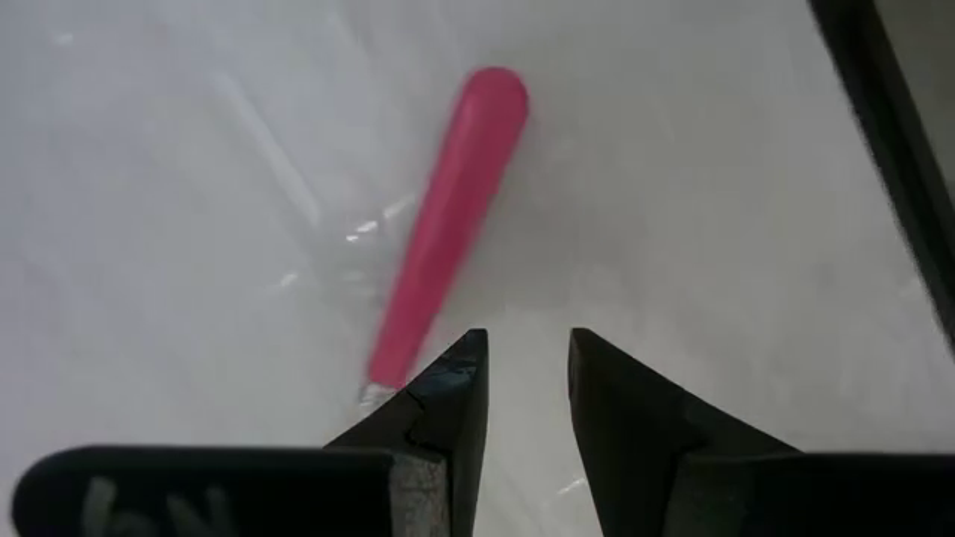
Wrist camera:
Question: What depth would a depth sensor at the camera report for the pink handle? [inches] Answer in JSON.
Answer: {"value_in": 5}

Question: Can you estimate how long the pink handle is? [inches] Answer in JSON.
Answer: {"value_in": 4}

